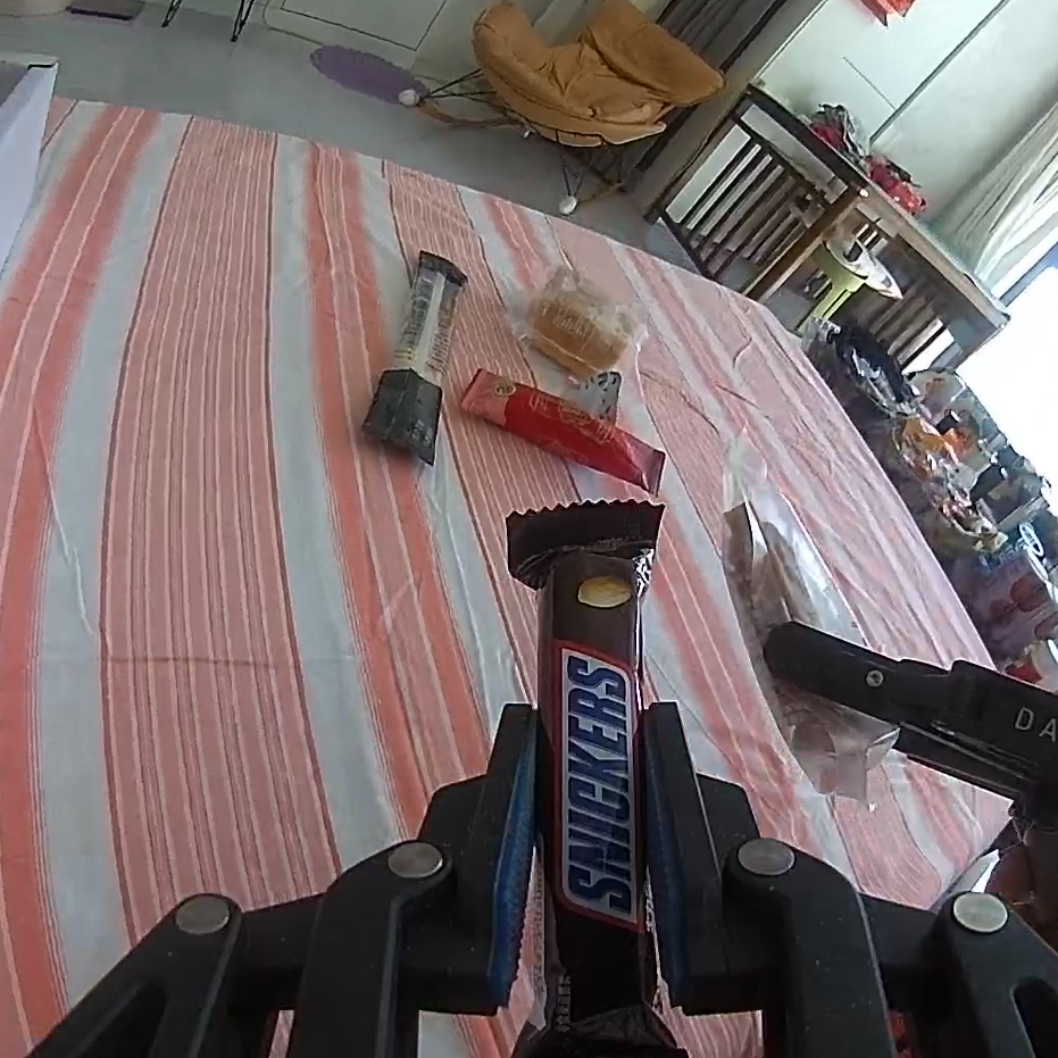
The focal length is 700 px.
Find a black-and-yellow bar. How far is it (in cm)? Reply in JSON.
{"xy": [419, 363], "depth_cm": 40.9}
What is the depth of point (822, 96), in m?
2.247
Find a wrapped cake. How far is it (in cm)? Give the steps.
Pixel: (584, 319)
Edge pixels: (536, 294), (623, 358)
Span in pixels = √((623 − 536)² + (358 − 294)²) = 108 px
Real span ≈ 7.8 cm
Distance = focal length × real span / span in pixels = 700 × 7.8 / 108 = 50.6 cm
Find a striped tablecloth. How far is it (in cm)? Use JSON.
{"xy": [181, 561], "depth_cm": 26.5}
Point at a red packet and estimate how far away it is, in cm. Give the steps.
Pixel: (561, 425)
Edge pixels: (464, 387), (663, 471)
Span in pixels = √((663 − 464)² + (471 − 387)²) = 216 px
Real span ≈ 13.9 cm
Distance = focal length × real span / span in pixels = 700 × 13.9 / 216 = 45.0 cm
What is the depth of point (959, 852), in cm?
45.8
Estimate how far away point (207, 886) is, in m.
0.199
